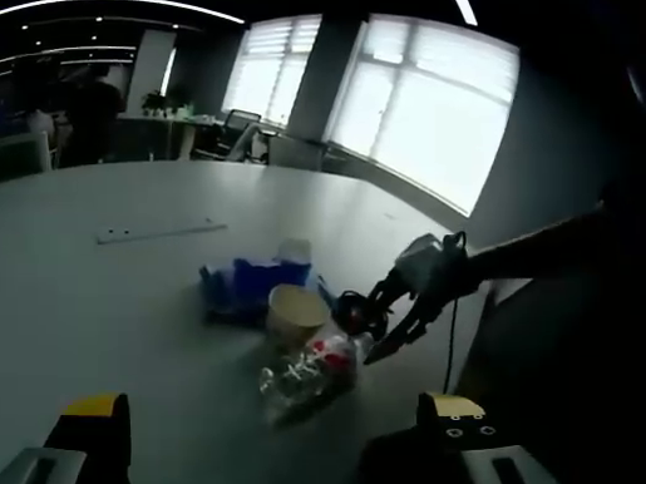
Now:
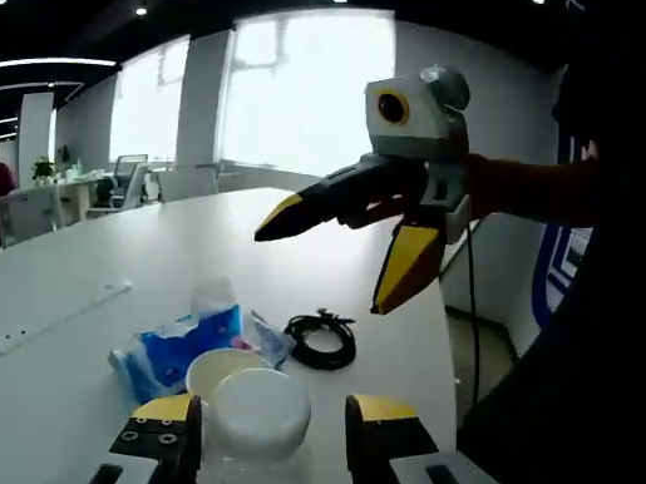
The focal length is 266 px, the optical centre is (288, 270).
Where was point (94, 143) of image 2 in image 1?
[209, 90]
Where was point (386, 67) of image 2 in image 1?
[505, 99]
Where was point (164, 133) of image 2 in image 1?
[281, 100]
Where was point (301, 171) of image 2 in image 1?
[401, 175]
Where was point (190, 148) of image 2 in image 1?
[302, 121]
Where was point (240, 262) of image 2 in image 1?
[323, 233]
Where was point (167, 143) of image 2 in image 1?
[282, 110]
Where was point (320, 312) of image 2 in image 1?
[370, 295]
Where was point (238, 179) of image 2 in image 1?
[341, 164]
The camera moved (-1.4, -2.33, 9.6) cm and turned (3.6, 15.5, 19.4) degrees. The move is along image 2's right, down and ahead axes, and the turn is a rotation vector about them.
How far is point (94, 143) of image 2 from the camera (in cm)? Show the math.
In image 1: (209, 90)
Lens distortion: too large to triangulate
Estimated depth ≈ 349.7 cm
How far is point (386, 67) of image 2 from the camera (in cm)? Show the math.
In image 1: (505, 99)
Lens distortion: too large to triangulate
Estimated depth ≈ 167.9 cm
